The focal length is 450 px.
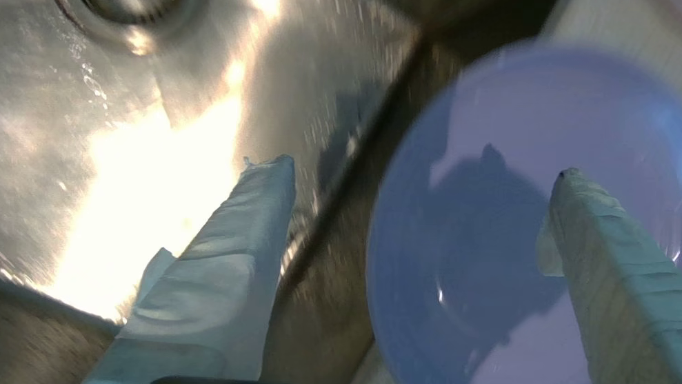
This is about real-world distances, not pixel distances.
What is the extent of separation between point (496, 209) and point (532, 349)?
75mm

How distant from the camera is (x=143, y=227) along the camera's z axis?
402 mm

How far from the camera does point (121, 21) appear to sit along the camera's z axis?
1.284ft

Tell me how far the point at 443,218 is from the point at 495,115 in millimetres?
56

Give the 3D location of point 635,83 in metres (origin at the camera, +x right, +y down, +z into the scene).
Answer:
(0.149, -0.055, 0.213)

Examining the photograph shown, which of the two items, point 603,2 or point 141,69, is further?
point 141,69

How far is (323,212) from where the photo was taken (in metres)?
0.429

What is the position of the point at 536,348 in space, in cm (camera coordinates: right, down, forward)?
(10.0, 8.1, 21.9)

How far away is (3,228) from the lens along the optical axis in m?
0.379

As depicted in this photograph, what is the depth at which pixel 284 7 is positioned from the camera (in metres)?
0.418

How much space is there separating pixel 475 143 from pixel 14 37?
1.225ft

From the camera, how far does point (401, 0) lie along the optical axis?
417 mm

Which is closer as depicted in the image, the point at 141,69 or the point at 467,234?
the point at 467,234

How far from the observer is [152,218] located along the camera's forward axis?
1.324ft

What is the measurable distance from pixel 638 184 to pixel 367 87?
270 millimetres

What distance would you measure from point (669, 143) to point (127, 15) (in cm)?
41.1

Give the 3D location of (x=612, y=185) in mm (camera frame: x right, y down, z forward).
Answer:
(145, -4, 226)

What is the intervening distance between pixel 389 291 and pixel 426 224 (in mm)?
36

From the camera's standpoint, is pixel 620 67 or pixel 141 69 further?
pixel 141 69

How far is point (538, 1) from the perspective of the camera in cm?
26.6

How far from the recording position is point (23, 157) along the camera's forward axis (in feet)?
1.254
